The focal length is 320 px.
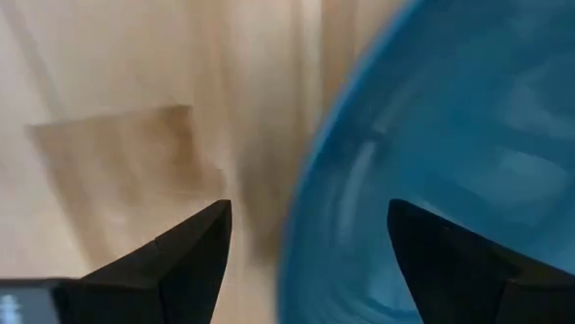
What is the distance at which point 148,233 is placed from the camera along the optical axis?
11.6cm

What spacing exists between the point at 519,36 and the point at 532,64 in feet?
0.04

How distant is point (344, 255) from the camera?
148 mm

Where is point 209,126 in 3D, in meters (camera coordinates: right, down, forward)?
(-0.026, -0.012, 0.108)

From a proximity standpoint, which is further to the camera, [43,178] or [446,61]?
[446,61]

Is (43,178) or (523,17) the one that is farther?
(523,17)

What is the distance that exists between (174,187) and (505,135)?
0.458 ft

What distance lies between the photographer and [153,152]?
4.14 inches

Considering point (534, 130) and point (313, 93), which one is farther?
point (534, 130)

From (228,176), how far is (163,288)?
0.06 metres

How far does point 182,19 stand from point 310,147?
63 millimetres

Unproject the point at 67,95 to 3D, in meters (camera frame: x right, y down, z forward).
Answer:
(-0.064, -0.019, 0.090)

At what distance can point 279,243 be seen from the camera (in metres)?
0.14

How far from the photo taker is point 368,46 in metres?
0.12

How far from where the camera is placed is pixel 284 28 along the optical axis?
103mm

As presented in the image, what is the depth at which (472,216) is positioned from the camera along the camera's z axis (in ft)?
0.50

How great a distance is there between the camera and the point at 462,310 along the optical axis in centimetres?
7.1

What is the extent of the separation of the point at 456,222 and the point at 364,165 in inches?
2.33

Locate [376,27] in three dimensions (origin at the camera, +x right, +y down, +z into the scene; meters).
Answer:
(0.032, -0.048, 0.113)

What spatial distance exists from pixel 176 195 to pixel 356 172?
7.2cm

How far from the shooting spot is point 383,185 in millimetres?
138
